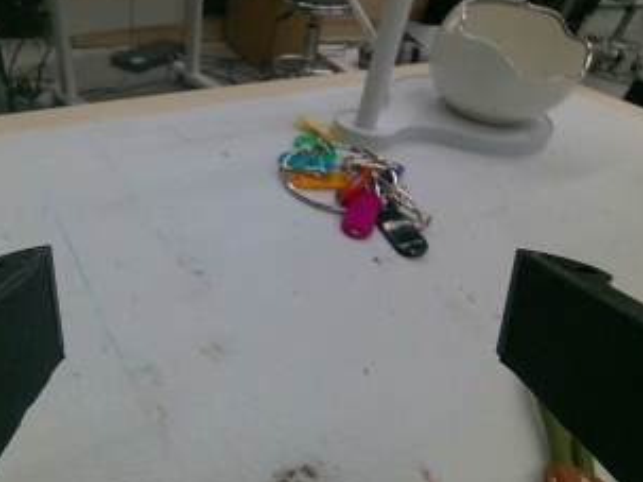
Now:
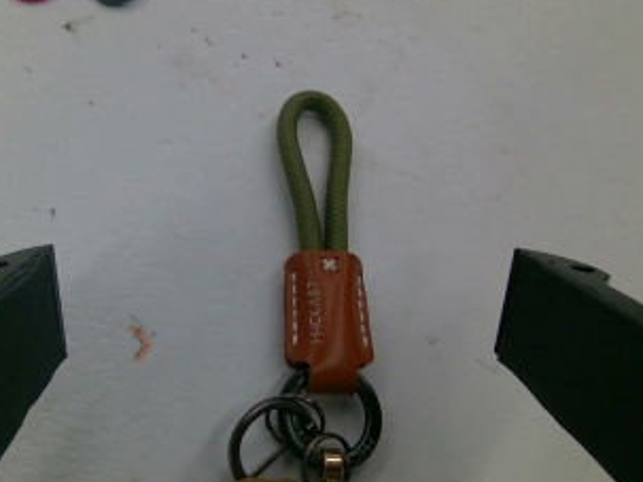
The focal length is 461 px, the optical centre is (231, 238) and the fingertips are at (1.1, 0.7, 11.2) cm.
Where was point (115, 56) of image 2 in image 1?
[408, 288]
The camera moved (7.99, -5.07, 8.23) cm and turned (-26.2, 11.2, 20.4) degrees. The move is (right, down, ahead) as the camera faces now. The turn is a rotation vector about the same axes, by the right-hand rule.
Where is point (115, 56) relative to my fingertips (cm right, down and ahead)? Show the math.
In image 1: (408, 288)
Lens distortion: small
With the camera's turn undone = (408, 288) rotated by (26.2, -11.2, -20.4) degrees = (289, 24)
Disparity in x = 289 - 115 = 174 px
Pixels from centre = 289 - 231 = 58 px
Depth = (focal length * move right - pixels from centre * move ahead) / disparity = (461 * 7.99 - 58 * 8.23) / 174 = (3683.39 - 477.34) / 174 = 3206.05 / 174 = 18.4 cm
Right of the camera = (x - centre x) * depth / focal length = (115 - 231) * 18.4 / 461 = -4.6 cm
Down from the camera = (y - centre y) * depth / focal length = (56 - 238) * 18.4 / 461 = -7.3 cm
Offset = (right, down, depth) - fingertips = (-4.6, -7.3, 18.4) - (1.1, 0.7, 11.2) = (-5.7, -8.0, 7.2) cm
Would closing now pinch that exact spot? no
